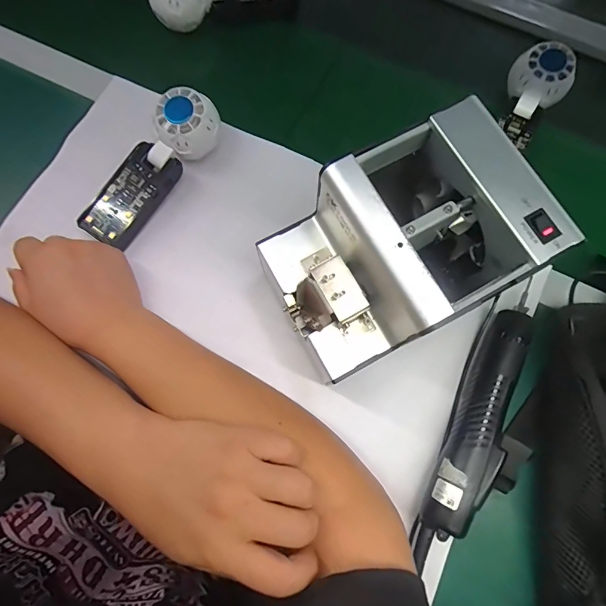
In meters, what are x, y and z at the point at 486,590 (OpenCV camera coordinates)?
(0.152, 0.238, 0.319)

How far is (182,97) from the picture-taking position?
359mm

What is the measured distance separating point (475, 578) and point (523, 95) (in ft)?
1.565

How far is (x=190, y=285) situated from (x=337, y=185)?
20.5 cm

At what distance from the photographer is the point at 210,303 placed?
1.261 feet

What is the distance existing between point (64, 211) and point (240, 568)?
0.499m

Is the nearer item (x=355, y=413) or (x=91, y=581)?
(x=91, y=581)

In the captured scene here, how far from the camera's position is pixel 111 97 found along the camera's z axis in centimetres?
45.7

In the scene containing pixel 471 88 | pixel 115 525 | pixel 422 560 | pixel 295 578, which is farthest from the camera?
pixel 471 88

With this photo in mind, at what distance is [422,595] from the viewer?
0.238 meters

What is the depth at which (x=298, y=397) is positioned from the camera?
36.0cm

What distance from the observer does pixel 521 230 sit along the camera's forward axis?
241 mm

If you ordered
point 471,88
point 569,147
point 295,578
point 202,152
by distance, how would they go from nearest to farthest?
1. point 295,578
2. point 202,152
3. point 569,147
4. point 471,88

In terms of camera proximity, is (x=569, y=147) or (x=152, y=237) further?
(x=569, y=147)

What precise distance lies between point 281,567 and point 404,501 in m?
0.148

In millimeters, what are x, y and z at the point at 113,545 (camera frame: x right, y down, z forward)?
(-157, 201, 320)

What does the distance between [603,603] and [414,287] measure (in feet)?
0.915

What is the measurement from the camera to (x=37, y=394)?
0.295 m

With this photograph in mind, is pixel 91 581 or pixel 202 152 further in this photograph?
pixel 202 152

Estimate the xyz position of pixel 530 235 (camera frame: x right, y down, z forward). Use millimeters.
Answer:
(142, -42, 240)

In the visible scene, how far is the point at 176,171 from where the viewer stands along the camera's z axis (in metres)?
0.384

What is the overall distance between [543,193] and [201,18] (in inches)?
17.84

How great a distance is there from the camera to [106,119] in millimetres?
477
